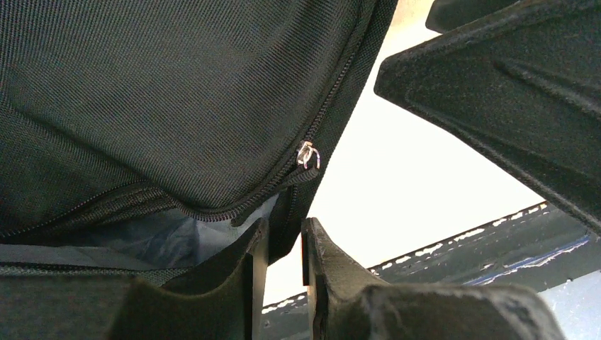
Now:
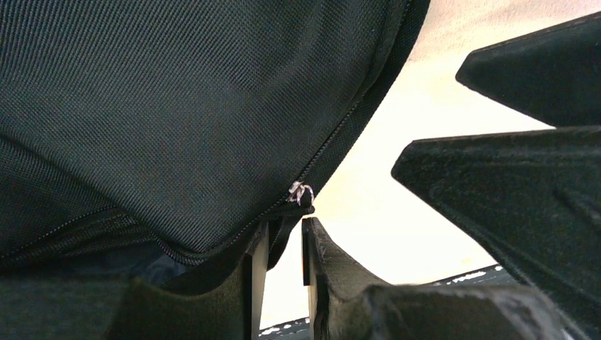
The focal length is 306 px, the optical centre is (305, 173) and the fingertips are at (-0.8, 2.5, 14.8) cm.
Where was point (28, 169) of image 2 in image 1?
[59, 148]
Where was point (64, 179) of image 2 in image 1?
[90, 156]
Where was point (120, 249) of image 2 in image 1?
[143, 220]
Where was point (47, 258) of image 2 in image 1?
[80, 228]
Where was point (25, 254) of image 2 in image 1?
[61, 224]
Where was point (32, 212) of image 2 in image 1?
[64, 188]
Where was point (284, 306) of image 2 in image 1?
[284, 284]
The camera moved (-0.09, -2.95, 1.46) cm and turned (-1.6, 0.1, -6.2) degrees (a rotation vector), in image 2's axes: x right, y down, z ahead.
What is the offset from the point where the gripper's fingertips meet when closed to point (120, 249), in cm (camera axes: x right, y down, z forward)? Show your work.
Match in image 1: (143, 220)
Lens distortion: small
Corrected for the turn = (143, 220) rotated by (1.6, -0.1, 6.2) degrees = (139, 194)
Disparity in y = 194 - 249 = -55 px
Pixels from centre = 194 - 173 = 21 px
Depth = (focal length * move down - pixels from centre * move ahead) / disparity = (306 * (-2.95) - 21 * 1.46) / (-55) = (-902.7 - 30.66) / (-55) = -933.36 / (-55) = 17.0 cm
Right of the camera = (x - centre x) * depth / focal length = (120 - 305) * 17.0 / 306 = -10.3 cm
Down from the camera = (y - centre y) * depth / focal length = (249 - 173) * 17.0 / 306 = 4.2 cm
Offset = (right, down, depth) - fingertips = (-10.3, 4.2, 17.0) - (-0.8, 2.5, 14.8) = (-9.5, 1.7, 2.2) cm
Between the fingers? no
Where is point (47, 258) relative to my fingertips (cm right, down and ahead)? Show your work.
Match in image 1: (80, 228)
Lens distortion: small
Corrected for the turn = (80, 228) rotated by (1.6, -0.1, 6.2) degrees = (76, 195)
Disparity in y = 195 - 258 = -63 px
Pixels from centre = 195 - 173 = 22 px
Depth = (focal length * move down - pixels from centre * move ahead) / disparity = (306 * (-2.95) - 22 * 1.46) / (-63) = (-902.7 - 32.12) / (-63) = -934.82 / (-63) = 14.8 cm
Right of the camera: about -12.7 cm
Down from the camera: about 4.2 cm
Offset = (right, down, depth) - fingertips = (-12.7, 4.2, 14.8) - (-0.8, 2.5, 14.8) = (-11.9, 1.7, 0.0) cm
Between the fingers? no
